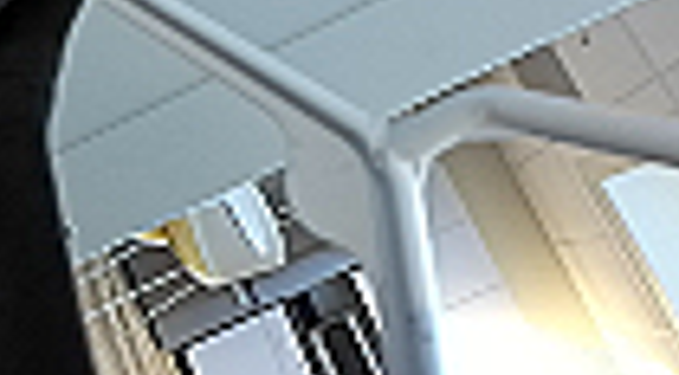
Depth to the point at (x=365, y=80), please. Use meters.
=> 0.47 meters
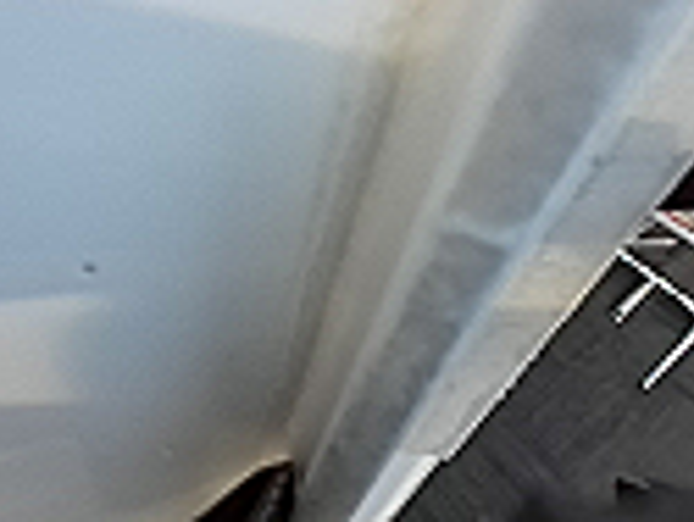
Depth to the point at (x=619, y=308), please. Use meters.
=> 1.78 meters
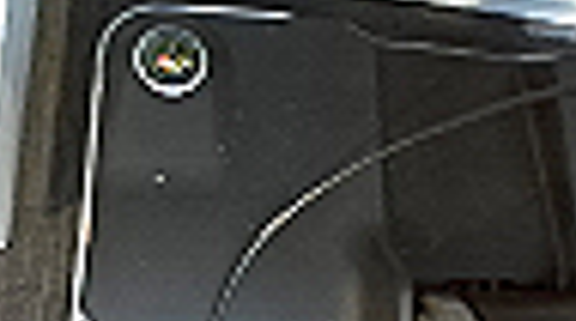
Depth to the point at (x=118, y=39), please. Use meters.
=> 0.43 meters
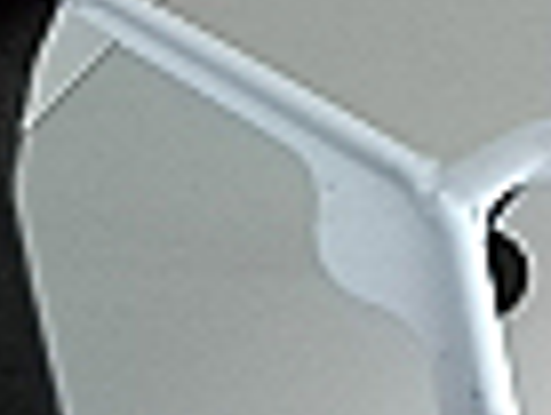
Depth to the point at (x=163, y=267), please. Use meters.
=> 0.36 meters
